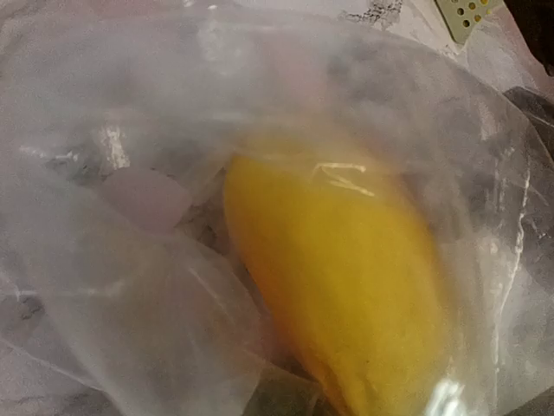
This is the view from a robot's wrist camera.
Comparing how far the spot at pixel (x=91, y=75) and the spot at pixel (x=437, y=11) are from the camera, the farther is the spot at pixel (x=437, y=11).
By my estimate, the spot at pixel (x=80, y=175) is 3.3 in from the camera.
The estimated depth of the spot at pixel (x=81, y=143) from the camera is 3.3 in.
Measured from the camera, the spot at pixel (x=211, y=81) is 4.3 in away.
The distance between the lens and the spot at pixel (x=226, y=224) is 4.3 in.
From the viewpoint of this photo, the spot at pixel (x=144, y=134) is 3.8 in away.
